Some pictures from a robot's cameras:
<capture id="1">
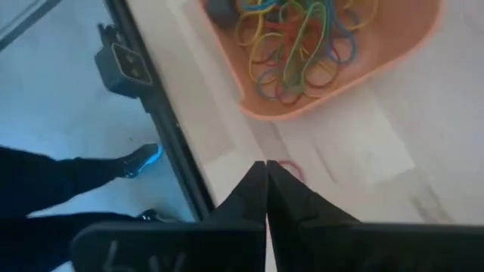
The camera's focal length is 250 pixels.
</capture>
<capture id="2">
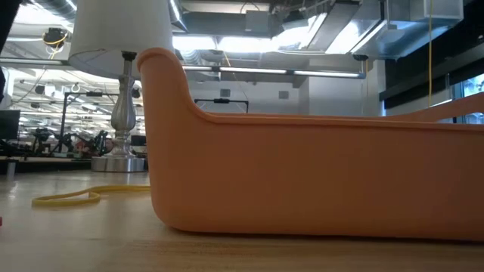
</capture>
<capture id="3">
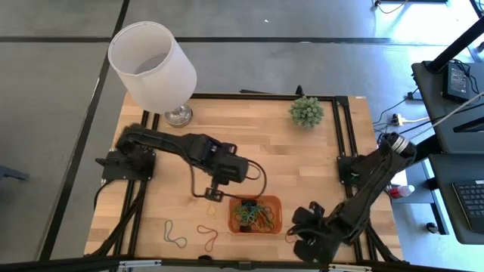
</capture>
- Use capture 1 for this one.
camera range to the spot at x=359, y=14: 0.22 m
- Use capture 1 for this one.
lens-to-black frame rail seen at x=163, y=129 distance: 0.28 m
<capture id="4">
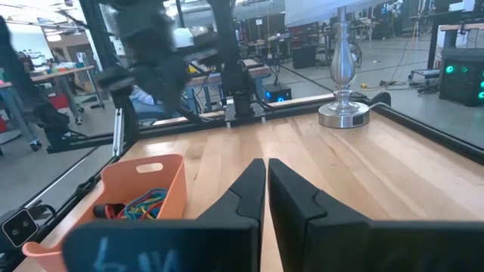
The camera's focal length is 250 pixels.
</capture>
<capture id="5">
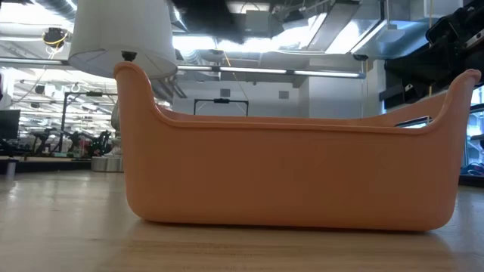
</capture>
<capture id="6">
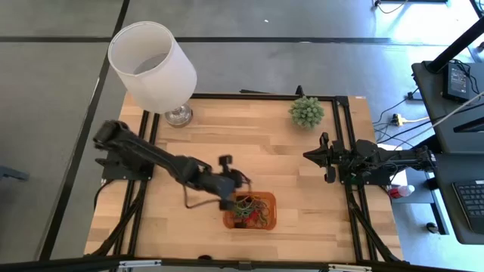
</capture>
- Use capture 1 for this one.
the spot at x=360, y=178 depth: 0.22 m
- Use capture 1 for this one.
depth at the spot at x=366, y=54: 0.22 m
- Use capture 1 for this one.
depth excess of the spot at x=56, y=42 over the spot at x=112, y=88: 0.61 m
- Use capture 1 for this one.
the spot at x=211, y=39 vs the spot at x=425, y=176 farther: The spot at x=211, y=39
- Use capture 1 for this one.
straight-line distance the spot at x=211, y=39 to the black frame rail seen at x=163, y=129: 0.12 m
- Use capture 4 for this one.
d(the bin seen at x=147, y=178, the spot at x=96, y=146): 0.47 m
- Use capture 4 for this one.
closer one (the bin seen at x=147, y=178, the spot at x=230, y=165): The bin seen at x=147, y=178
